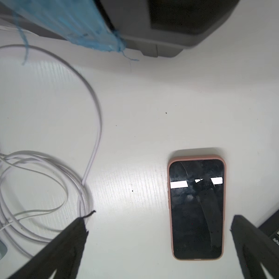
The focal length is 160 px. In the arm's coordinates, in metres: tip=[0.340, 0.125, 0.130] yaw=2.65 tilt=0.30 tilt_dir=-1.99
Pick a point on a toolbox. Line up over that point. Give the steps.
Toolbox: pixel (166, 21)
Where the gripper would land: (160, 162)
Gap right in the image ≈ 0.002 m
Gap up in the image ≈ 0.104 m
Image right, in the arm's axes = (cos(yaw), sin(yaw)) = (cos(2.65), sin(2.65)) = (-0.882, 0.472)
Image up, in the arm's axes = (-sin(yaw), cos(yaw)) = (-0.472, -0.882)
Move = gap right × image right + gap up × image up = 0.002 × (-0.882, 0.472) + 0.104 × (-0.472, -0.882) = (-0.051, -0.091) m
Goal = tip + move = (0.340, 0.125) + (-0.051, -0.091) = (0.289, 0.034) m
Length of the move = √((-0.051)² + (-0.091)²) = 0.104 m
Lined up before the move (within 0.02 m)? 0.104 ≥ 0.02, so no
